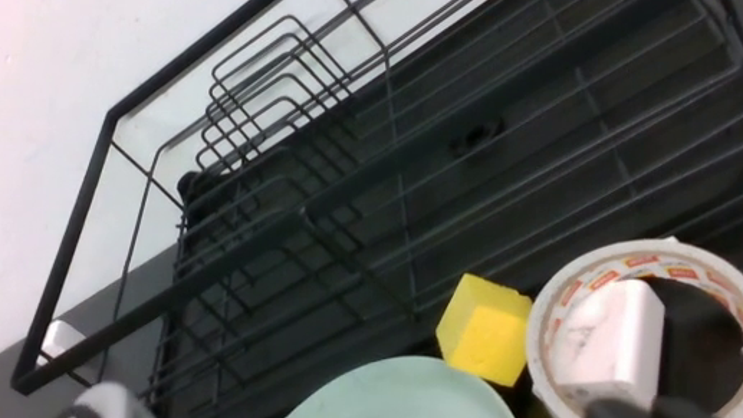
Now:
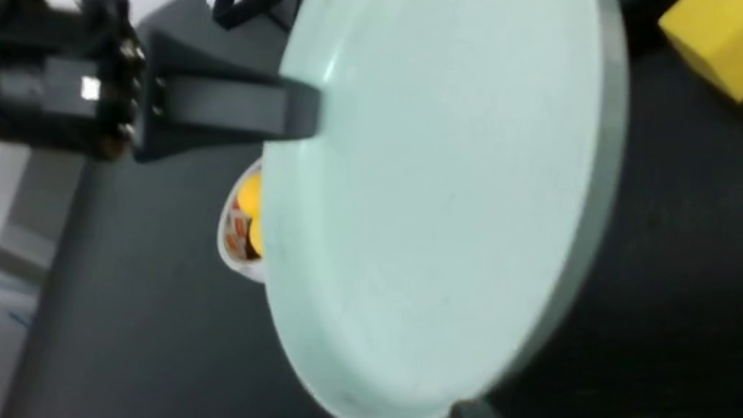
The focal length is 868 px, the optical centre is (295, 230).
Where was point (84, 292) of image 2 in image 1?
out of view
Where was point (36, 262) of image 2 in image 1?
out of view
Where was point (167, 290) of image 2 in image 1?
out of view
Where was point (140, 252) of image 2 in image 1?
out of view
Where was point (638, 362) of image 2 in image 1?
out of view
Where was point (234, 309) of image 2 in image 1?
out of view
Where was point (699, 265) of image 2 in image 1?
out of view
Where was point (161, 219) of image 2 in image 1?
out of view
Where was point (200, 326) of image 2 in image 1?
out of view
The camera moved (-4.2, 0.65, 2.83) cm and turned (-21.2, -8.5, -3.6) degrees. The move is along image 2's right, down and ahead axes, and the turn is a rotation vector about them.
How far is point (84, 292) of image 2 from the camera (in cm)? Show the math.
Match in image 1: out of view, so can't triangulate
Estimated depth ≈ 71.5 cm
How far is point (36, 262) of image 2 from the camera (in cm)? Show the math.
Match in image 1: out of view, so can't triangulate
Estimated depth ≈ 84.2 cm
